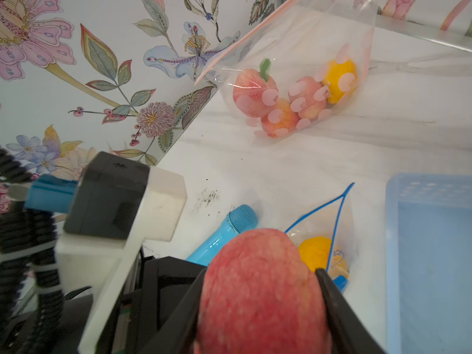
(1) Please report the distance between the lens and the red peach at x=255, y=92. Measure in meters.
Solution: About 0.272 m.
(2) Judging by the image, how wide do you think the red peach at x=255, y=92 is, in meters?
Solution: About 0.061 m.
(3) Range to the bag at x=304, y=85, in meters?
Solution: About 0.288 m.
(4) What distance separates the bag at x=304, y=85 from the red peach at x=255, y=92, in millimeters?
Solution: About 74 mm.
